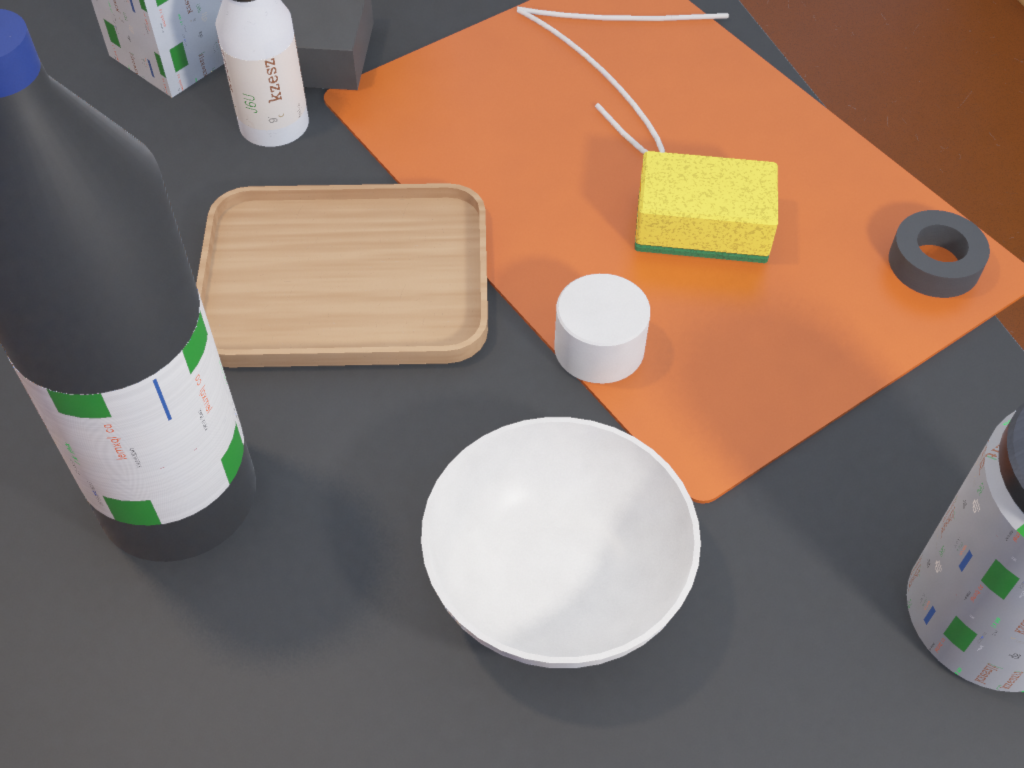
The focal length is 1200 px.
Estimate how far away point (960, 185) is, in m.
2.034
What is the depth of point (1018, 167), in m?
2.061
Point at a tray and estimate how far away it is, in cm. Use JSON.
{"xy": [345, 275], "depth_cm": 76.2}
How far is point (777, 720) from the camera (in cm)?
59.9
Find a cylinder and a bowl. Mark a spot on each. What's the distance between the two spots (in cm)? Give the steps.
Cylinder: at (601, 328), depth ≈ 69.2 cm
Bowl: at (560, 542), depth ≈ 65.3 cm
Difference in the image plane ≈ 12.0 cm
Depth difference = 69.2 - 65.3 = 3.9 cm
Distance = √(difference in the image plane² + depth difference²) = √(12.0² + 3.9²) = 12.6 cm
